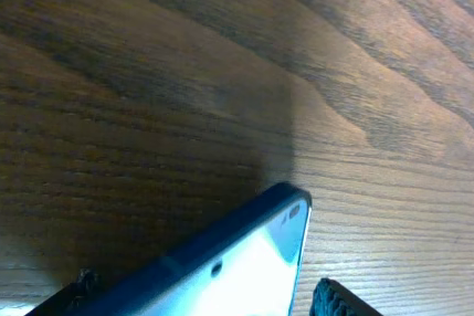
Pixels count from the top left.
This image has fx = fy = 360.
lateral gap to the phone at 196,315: 0.1 cm left
